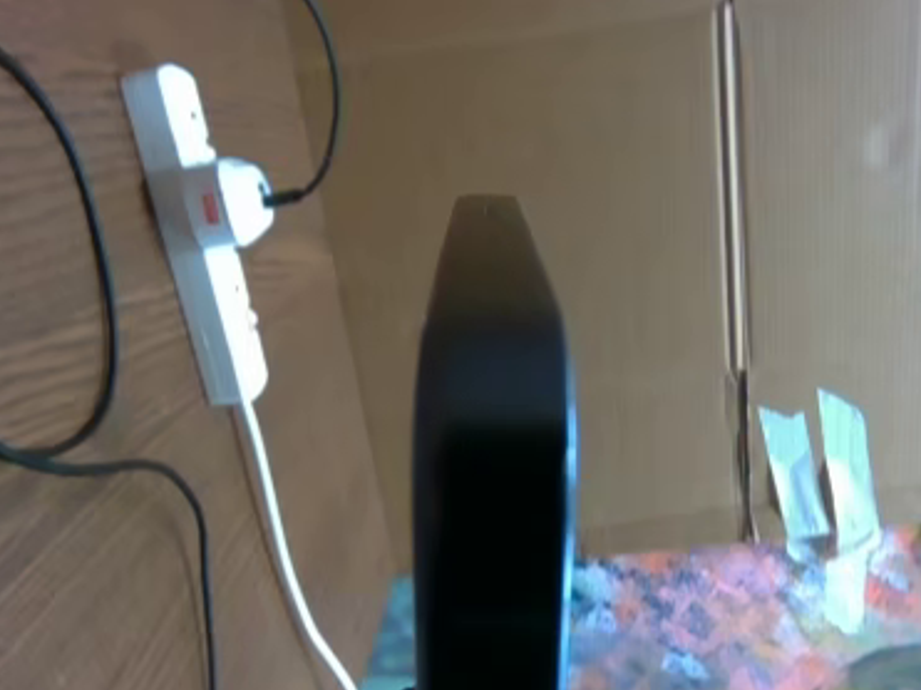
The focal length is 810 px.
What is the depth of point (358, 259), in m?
0.899
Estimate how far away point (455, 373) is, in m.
0.054
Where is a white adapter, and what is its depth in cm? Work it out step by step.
Location: (207, 192)
Edge pixels: (173, 65), (264, 387)
Size in pixels = √((264 − 173)² + (387 − 65)²) = 335 px
True size ≈ 20.8 cm
Distance = focal length × true size / size in pixels = 810 × 20.8 / 335 = 50.3 cm
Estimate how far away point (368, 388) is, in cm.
94.9
